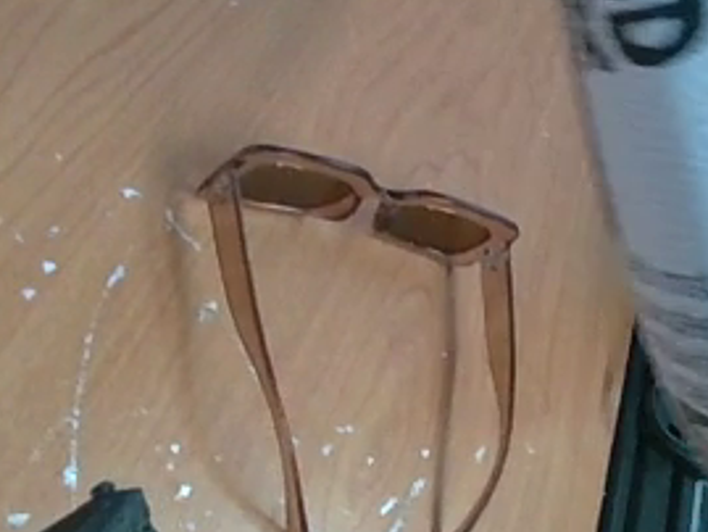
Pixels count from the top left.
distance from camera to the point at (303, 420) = 16 in
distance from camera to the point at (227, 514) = 15 in
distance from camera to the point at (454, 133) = 21 in
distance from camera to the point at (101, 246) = 15 in
